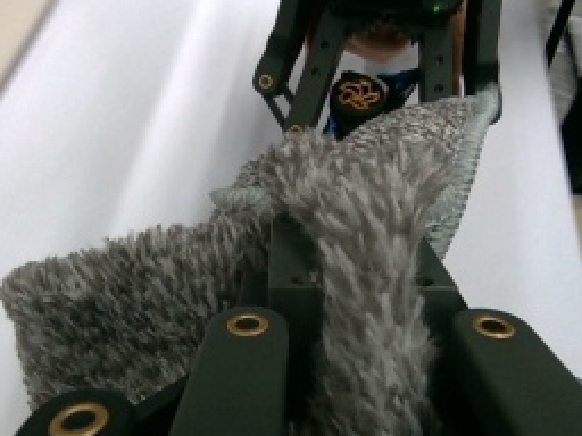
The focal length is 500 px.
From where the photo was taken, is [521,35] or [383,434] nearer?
[383,434]

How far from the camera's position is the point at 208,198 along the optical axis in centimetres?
25.4

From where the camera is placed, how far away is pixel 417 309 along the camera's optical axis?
7.7 cm

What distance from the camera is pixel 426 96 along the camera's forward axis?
17.5 cm

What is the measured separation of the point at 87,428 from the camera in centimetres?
5.6

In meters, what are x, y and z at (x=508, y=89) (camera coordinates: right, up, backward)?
(0.137, 0.081, -0.308)

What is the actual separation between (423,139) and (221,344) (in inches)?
2.72

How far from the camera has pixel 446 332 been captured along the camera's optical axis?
74 mm

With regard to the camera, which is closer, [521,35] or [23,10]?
[23,10]

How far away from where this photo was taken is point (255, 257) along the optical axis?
105 mm

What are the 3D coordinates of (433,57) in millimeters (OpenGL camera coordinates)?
(51, 57, -175)

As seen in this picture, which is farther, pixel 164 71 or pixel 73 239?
pixel 164 71

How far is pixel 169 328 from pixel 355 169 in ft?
0.17

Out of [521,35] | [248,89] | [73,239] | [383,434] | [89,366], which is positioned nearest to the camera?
[383,434]

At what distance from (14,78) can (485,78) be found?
0.25m

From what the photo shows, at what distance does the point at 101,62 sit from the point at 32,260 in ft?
0.42

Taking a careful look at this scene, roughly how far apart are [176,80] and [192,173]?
0.218ft

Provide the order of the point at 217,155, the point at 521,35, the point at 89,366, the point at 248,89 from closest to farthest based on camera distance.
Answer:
the point at 89,366 → the point at 217,155 → the point at 248,89 → the point at 521,35

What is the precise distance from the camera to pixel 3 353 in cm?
21.0

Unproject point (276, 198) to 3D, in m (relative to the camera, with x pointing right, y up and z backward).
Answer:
(-0.003, 0.004, -0.099)

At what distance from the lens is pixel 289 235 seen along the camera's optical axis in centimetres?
9.4

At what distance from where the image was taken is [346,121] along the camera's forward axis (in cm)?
18.2

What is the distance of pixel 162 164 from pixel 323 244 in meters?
0.20
